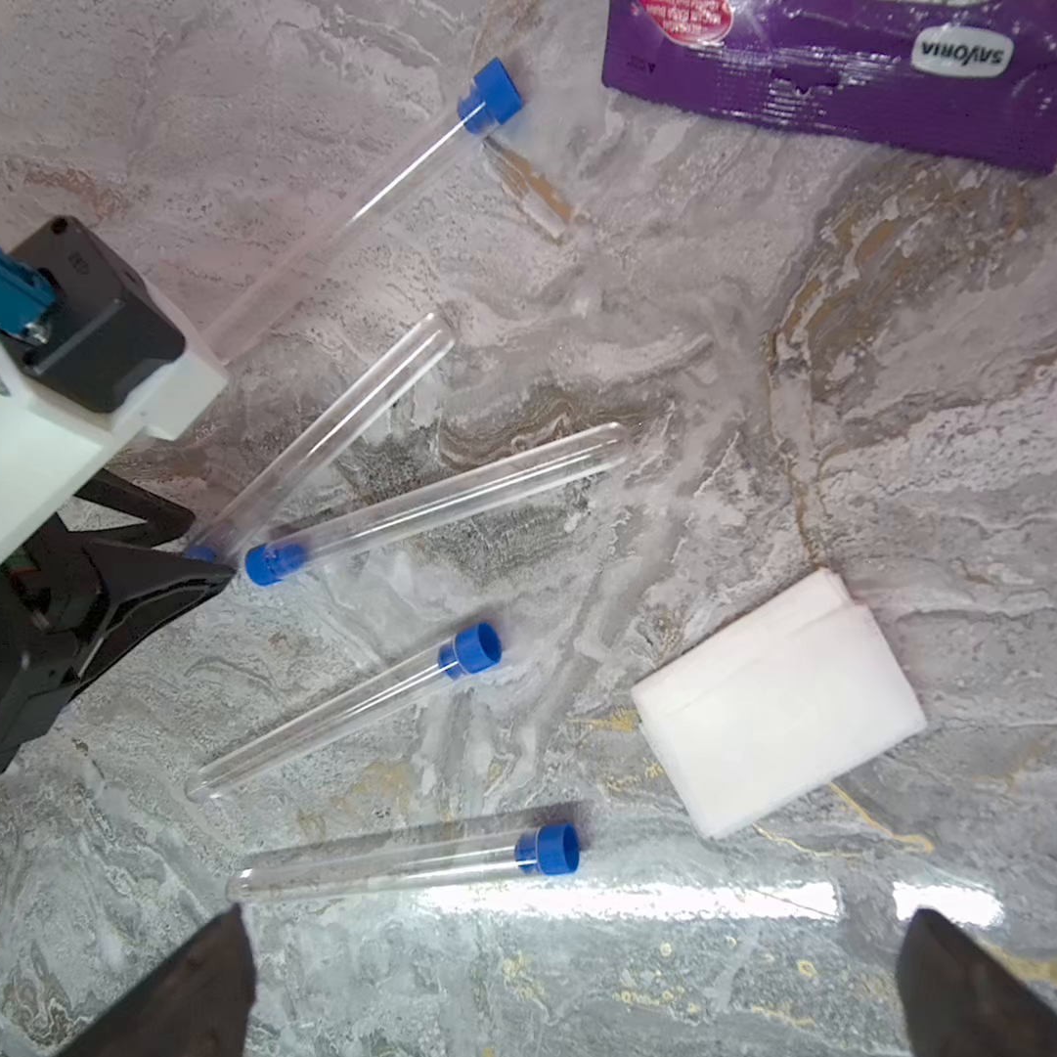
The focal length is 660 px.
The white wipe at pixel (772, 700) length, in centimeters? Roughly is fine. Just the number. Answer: 8
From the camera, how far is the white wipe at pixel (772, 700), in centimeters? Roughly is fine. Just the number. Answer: 20
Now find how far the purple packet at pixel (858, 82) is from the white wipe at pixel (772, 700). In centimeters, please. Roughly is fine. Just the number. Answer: 17
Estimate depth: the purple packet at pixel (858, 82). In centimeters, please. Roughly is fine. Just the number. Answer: 19
